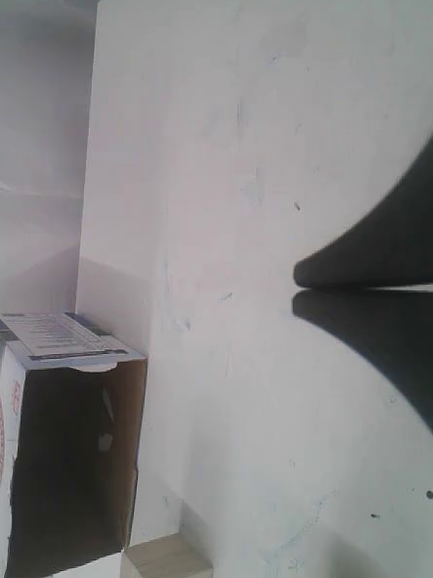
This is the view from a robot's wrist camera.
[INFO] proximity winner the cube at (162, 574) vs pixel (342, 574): pixel (342, 574)
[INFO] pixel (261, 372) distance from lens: 39.4 centimeters
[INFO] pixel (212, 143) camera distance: 45.5 centimeters
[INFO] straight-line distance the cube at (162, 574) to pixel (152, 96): 49.0 centimeters
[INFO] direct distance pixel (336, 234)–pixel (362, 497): 17.3 centimeters
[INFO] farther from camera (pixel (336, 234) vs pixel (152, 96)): pixel (152, 96)
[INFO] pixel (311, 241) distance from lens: 35.3 centimeters
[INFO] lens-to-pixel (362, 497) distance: 31.6 centimeters
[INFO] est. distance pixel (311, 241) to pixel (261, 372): 11.5 centimeters
